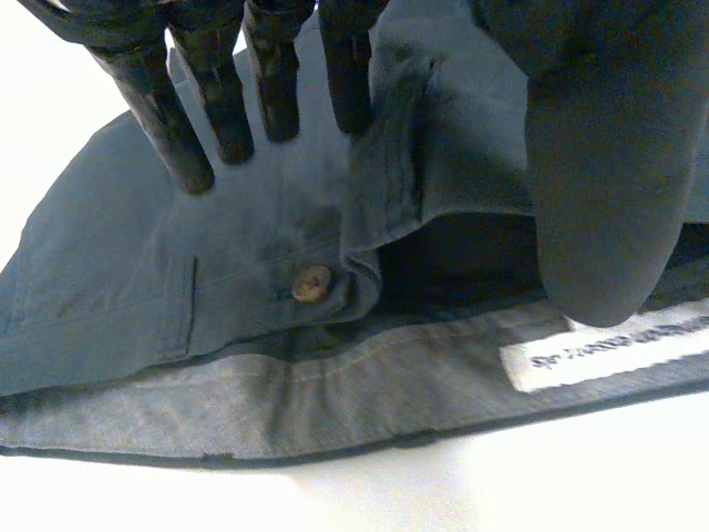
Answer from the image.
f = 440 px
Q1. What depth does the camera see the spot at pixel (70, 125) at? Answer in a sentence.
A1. It's roughly 24.2 in from the lens.

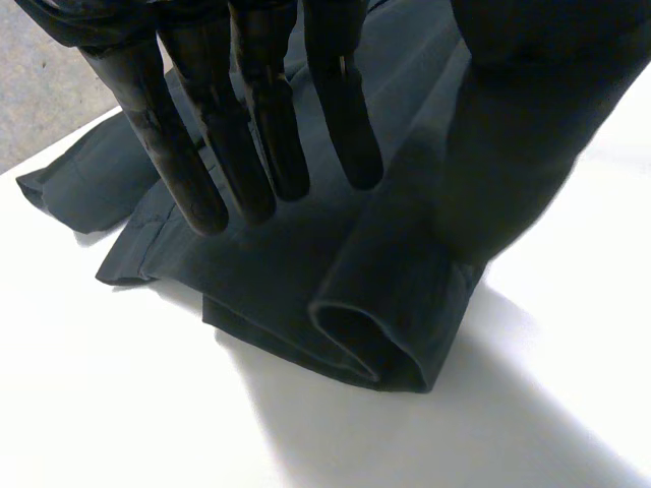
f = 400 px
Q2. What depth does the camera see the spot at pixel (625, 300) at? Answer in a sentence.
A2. It's roughly 9.1 in from the lens.

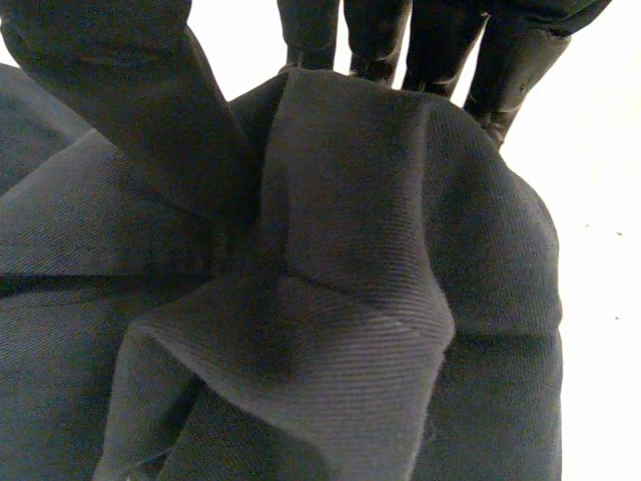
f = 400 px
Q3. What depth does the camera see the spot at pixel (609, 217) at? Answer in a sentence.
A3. It's roughly 21.7 in from the lens.

